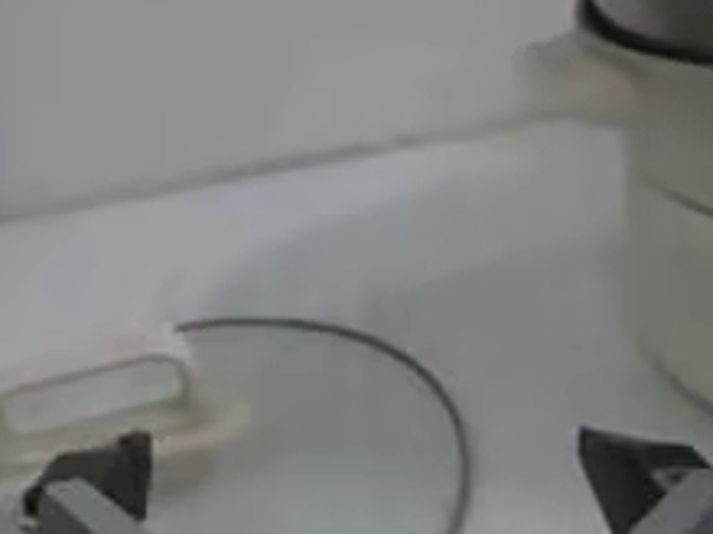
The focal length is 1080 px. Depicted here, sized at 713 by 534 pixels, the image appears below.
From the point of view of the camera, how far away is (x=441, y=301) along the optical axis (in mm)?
552

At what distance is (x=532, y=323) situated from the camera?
0.513 meters

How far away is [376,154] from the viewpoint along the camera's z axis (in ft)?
2.574

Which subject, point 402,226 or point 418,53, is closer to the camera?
point 402,226

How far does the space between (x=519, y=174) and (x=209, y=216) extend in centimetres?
21.0

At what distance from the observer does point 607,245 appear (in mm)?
577

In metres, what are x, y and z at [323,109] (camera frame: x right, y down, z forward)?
(-0.024, -0.116, 0.780)

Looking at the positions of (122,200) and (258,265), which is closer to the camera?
(258,265)

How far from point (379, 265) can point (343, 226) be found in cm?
7.0

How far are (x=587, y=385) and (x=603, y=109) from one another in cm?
12.6

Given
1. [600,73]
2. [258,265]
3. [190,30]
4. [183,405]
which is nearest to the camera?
[600,73]

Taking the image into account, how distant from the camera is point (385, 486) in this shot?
415mm

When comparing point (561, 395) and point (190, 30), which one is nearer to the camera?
point (561, 395)

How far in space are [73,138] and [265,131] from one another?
14.2 centimetres

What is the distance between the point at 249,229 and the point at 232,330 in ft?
0.480

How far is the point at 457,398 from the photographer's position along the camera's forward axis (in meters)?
0.465

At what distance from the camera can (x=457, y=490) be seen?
0.405 m

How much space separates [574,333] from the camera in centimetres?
50.0

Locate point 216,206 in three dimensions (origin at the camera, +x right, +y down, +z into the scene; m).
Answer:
(-0.098, -0.043, 0.746)

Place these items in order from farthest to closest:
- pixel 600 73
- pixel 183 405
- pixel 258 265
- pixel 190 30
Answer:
1. pixel 190 30
2. pixel 258 265
3. pixel 183 405
4. pixel 600 73

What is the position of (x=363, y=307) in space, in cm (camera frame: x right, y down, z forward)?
(0.3, 2.0, 56.4)

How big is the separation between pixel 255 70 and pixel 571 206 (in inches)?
10.27

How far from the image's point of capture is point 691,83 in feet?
1.142
